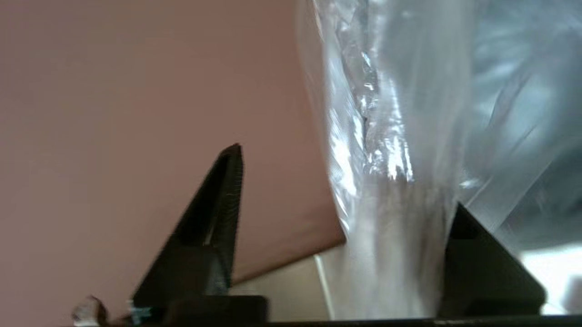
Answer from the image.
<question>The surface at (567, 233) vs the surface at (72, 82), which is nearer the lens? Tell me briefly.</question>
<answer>Should be the surface at (567, 233).</answer>
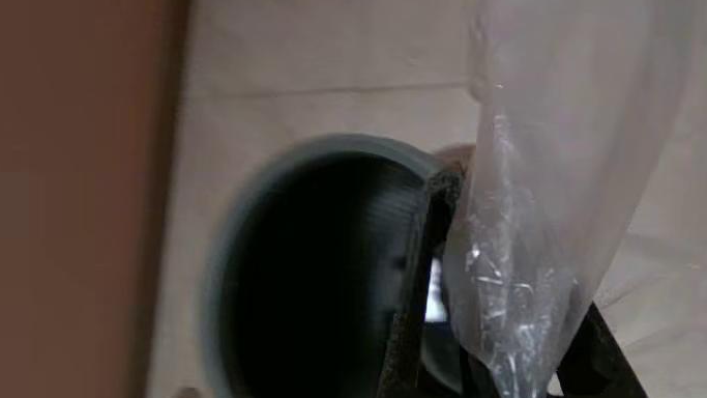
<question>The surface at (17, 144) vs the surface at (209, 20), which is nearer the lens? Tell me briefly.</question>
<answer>Should be the surface at (17, 144).</answer>
